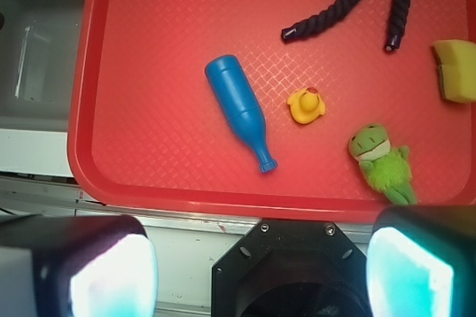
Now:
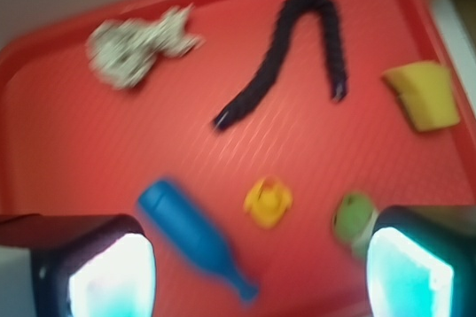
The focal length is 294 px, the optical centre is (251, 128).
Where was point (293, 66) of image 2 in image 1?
[362, 12]
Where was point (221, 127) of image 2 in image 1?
[286, 38]
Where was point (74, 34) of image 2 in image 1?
out of view
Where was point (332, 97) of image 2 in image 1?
[385, 46]
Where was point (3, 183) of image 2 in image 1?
[96, 24]
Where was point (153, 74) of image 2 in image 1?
out of view
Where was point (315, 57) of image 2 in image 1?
[382, 11]
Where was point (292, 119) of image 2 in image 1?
[346, 52]
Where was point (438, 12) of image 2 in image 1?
out of view
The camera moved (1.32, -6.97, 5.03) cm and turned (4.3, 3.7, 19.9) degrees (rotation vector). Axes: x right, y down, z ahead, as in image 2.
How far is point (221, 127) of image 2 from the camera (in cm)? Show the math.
In image 1: (286, 38)
Lens distortion: small
With the camera's turn undone = (286, 38) rotated by (-4.3, -3.7, -19.9) degrees = (239, 58)
Shift in y = 58 − 127 = -69 px
Pixels from centre = 58 − 128 = -70 px
Depth = (focal length × move down − pixels from centre × move ahead) ÷ shift = (294 × (-6.97) − (-70) × 5.03) ÷ (-69) = (-2049.18 − (-352.1)) ÷ (-69) = -1697.08 ÷ (-69) = 24.6 cm
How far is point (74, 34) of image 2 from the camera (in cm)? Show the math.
In image 1: out of view, so can't triangulate
Estimated depth ≈ 25.7 cm
